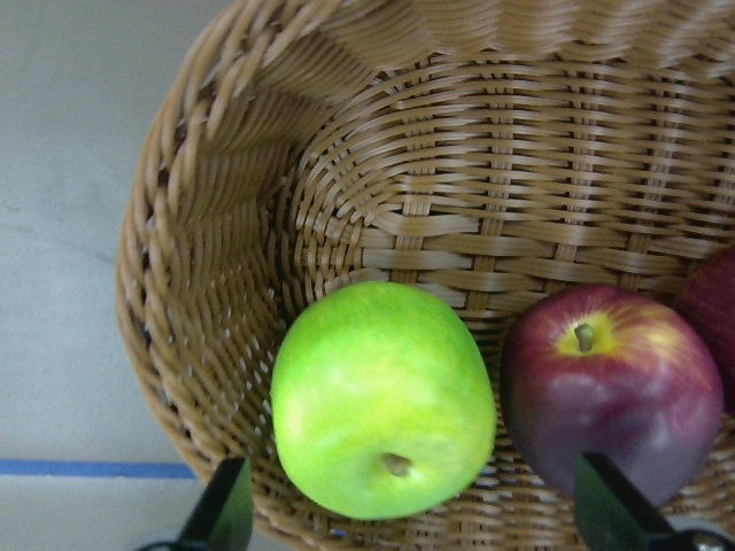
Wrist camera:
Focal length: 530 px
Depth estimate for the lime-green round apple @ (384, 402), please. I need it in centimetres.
17.0 centimetres from the camera.
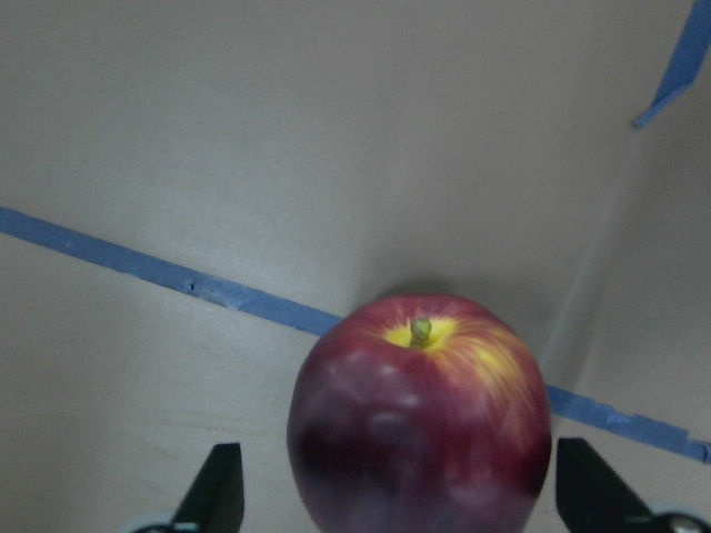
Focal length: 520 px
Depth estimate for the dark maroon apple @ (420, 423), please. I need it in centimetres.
13.3 centimetres from the camera.
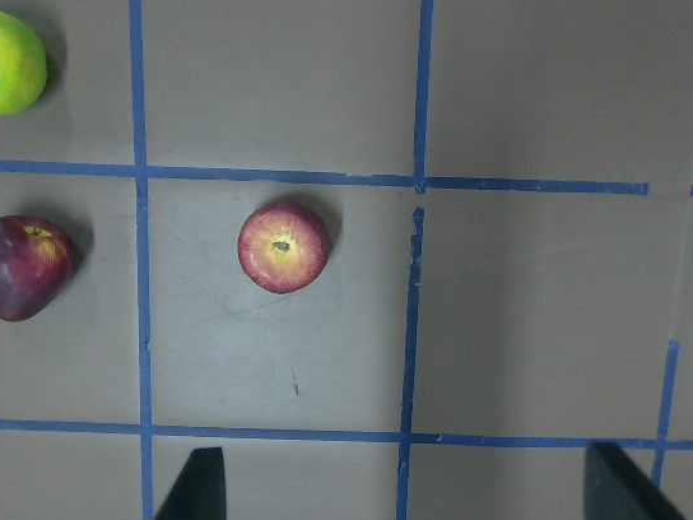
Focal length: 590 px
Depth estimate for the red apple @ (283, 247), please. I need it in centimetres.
46.2 centimetres from the camera.
